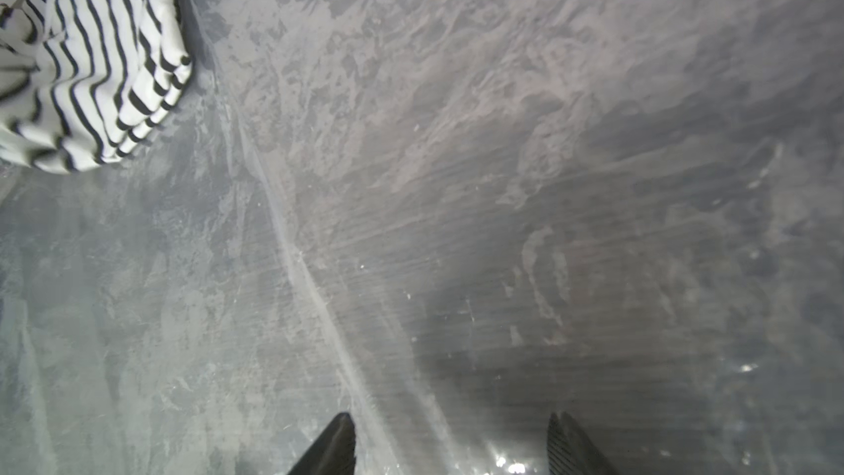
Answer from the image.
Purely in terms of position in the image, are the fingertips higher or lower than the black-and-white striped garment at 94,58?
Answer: lower
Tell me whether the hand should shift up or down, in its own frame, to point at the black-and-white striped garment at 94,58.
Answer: up
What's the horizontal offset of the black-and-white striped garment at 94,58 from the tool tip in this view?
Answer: left 24.5 centimetres
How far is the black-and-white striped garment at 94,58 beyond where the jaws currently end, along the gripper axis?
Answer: 18.2 centimetres
